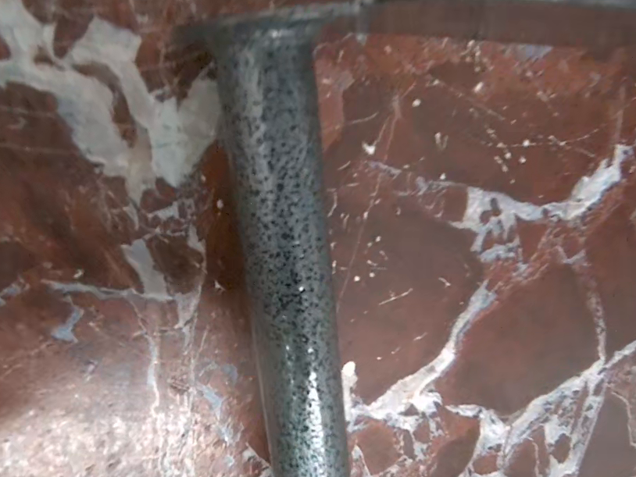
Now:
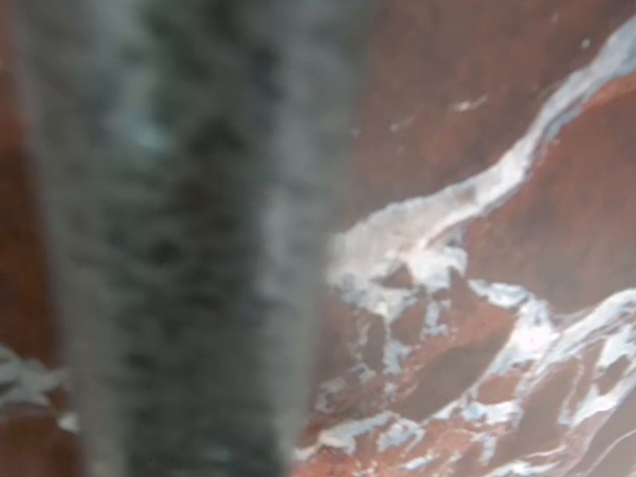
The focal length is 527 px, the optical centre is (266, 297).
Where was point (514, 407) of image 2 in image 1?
[501, 475]
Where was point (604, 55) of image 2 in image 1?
[472, 303]
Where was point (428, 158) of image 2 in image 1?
[409, 359]
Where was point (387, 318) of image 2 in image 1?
[410, 430]
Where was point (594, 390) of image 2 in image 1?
[553, 460]
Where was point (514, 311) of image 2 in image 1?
[476, 417]
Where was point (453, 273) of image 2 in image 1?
[436, 404]
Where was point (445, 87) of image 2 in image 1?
[409, 333]
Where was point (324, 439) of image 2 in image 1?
out of view
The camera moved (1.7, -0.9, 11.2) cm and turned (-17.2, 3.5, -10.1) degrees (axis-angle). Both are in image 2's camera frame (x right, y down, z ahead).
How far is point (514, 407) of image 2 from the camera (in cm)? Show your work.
Match in image 1: (501, 475)
Lens distortion: small, but non-square pixels can throw off triangulation
Depth ≈ 12.9 cm
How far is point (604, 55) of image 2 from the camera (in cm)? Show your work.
Match in image 1: (472, 303)
Lens distortion: small, but non-square pixels can throw off triangulation
Depth ≈ 7.9 cm
